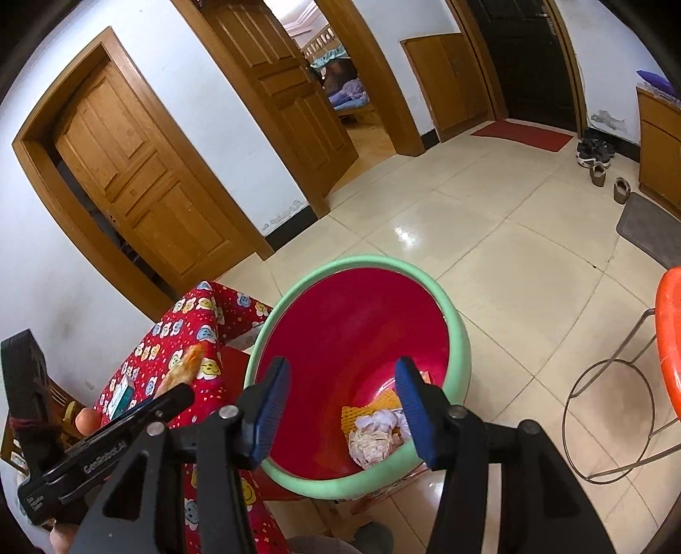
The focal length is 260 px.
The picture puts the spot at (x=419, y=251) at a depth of 1059 millimeters.
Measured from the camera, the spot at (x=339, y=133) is 1938 millimeters away.
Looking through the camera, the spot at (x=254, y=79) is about 1075 millimeters away.
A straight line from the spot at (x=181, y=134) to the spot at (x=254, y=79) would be 539 millimeters long.
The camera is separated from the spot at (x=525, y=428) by 63 millimeters.
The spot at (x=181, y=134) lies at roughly 1005 millimeters from the camera.
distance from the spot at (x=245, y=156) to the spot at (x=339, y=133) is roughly 1072 millimeters
